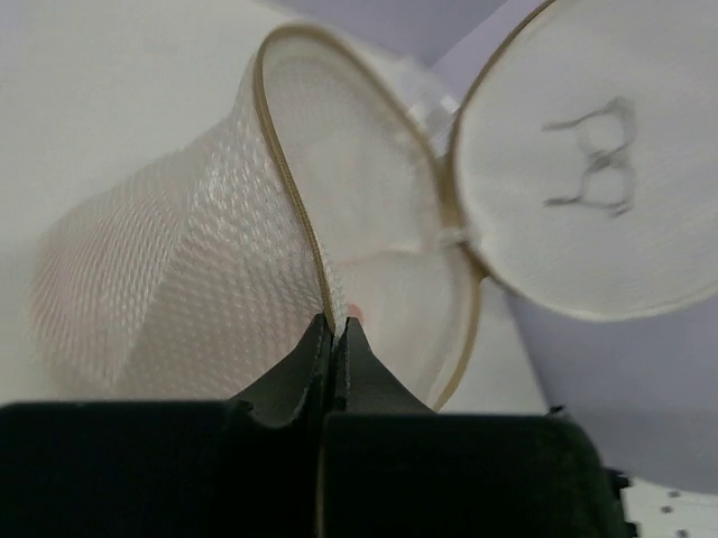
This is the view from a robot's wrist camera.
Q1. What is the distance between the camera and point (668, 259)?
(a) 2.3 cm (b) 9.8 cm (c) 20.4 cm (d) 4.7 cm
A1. c

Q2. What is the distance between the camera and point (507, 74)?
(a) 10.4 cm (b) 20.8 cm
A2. b

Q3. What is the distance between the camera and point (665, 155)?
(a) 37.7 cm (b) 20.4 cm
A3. b

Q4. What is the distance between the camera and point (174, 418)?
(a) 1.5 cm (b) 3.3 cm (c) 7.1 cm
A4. b

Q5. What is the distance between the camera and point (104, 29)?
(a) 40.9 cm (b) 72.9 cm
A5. a

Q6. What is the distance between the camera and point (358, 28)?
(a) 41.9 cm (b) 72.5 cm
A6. b

